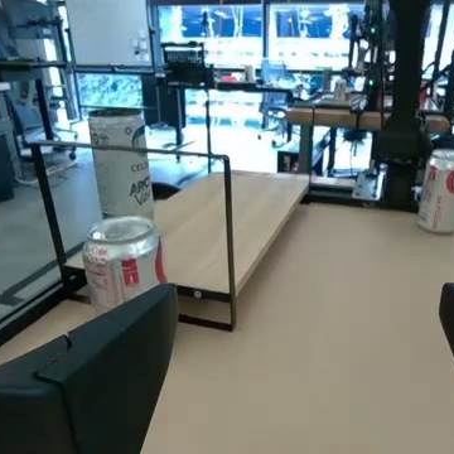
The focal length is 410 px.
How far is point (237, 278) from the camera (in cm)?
46.1
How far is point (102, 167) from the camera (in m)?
0.448
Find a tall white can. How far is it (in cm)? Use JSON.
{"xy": [115, 124], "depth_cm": 42.6}
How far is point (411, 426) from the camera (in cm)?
33.7
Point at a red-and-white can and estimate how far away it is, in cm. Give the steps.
Pixel: (447, 177)
Opposite edges: (436, 231), (452, 150)
Span in the image = sqrt((452 - 436)^2 + (231 - 150)^2) = 83 px
Real span: about 13.1 cm
Distance from the camera = focal length * real span / span in the image = 410 * 13.1 / 83 = 64.7 cm
